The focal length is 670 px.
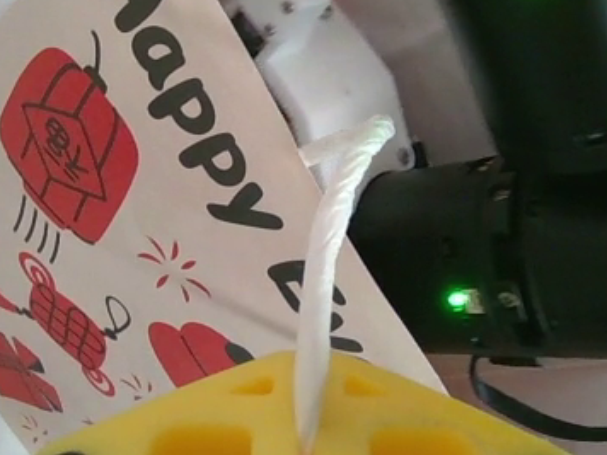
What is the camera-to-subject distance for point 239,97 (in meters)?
0.139

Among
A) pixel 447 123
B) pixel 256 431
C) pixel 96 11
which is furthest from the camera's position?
pixel 447 123

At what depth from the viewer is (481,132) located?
22.5cm

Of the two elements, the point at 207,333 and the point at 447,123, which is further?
the point at 447,123

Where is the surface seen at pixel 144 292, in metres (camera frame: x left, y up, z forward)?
(0.045, -0.018, 0.192)

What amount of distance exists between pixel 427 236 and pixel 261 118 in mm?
61

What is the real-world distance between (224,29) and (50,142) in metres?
0.075

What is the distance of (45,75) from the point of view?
170 mm

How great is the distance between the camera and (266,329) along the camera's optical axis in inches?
6.63

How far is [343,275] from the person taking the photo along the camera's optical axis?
0.142 metres

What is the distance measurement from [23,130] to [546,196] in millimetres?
142

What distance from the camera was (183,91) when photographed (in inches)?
5.74

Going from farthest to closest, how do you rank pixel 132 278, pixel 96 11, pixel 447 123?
1. pixel 447 123
2. pixel 132 278
3. pixel 96 11

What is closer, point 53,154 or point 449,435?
point 449,435

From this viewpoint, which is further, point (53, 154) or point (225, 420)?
point (53, 154)

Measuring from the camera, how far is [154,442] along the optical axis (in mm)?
70

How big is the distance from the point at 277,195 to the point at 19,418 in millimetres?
229

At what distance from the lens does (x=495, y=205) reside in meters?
0.164

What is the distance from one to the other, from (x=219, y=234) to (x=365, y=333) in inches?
1.68

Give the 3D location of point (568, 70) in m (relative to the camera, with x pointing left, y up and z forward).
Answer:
(-0.050, 0.030, 0.124)

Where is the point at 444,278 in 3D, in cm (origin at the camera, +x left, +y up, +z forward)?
(-3.6, -1.3, 17.2)

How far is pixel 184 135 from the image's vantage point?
0.499ft

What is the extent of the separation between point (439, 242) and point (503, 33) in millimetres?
63
